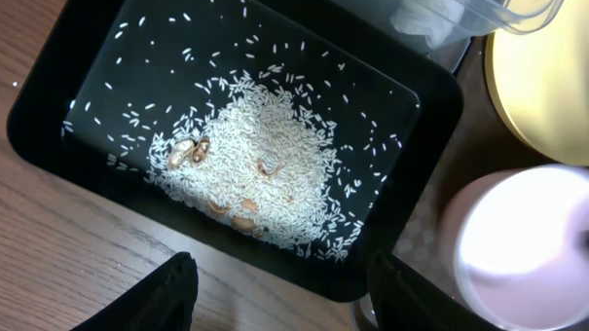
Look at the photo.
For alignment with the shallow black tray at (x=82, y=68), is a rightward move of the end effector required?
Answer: no
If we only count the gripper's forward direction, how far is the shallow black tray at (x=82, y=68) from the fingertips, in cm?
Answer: 16.4 cm
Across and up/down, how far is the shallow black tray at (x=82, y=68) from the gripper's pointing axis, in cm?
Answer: 14.5 cm to the left, then 2.9 cm up
